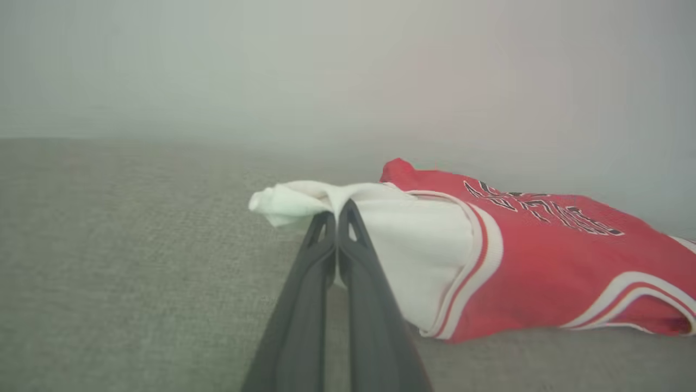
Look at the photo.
| depth reading for the spot at pixel (347, 86) | 33.3 centimetres |
| more remote of the spot at pixel (219, 77) and the spot at pixel (229, 311) | The spot at pixel (219, 77) |
| the spot at pixel (91, 95) farther than the spot at pixel (610, 335) by | 18.5 centimetres |
| true distance the spot at pixel (535, 365) to the spot at pixel (347, 86) | 31.6 centimetres |
| the spot at pixel (535, 365) z-depth | 15.4 centimetres |
